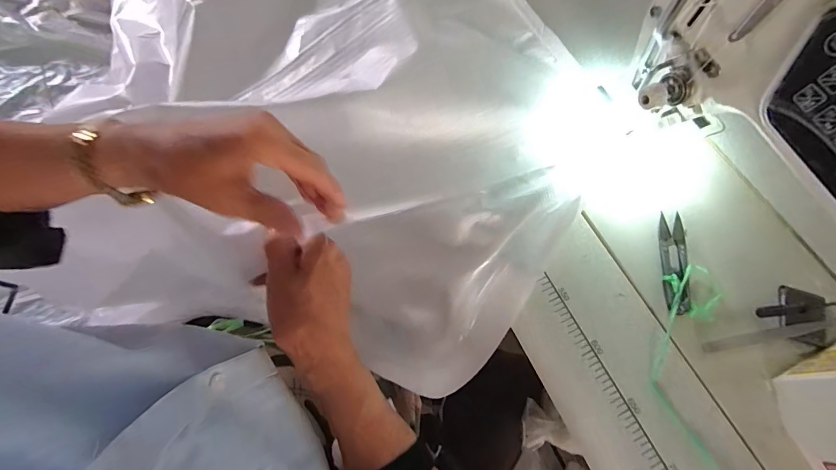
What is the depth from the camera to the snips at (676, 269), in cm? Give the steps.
Opposite edges: (676, 212), (685, 314)
Real span across the view ~ 9.4 cm
Span in the image = sqrt((685 - 676)**2 + (314 - 212)**2) = 102 px
Focal length ~ 390 px
Distance = focal length * real span / span in the image = 390 * 9.4 / 102 = 35.9 cm
